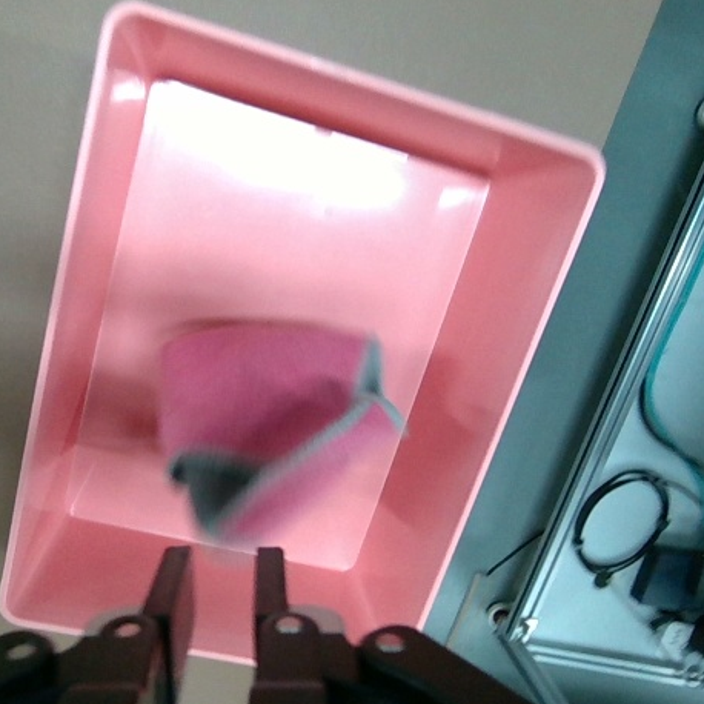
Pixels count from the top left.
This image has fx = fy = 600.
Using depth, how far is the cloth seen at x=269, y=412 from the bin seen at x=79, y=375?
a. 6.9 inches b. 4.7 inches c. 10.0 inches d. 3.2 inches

b

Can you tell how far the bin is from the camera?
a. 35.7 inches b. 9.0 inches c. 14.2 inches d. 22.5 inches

c

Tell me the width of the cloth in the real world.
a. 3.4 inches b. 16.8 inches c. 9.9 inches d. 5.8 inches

d

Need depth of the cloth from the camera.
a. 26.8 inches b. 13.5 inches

b

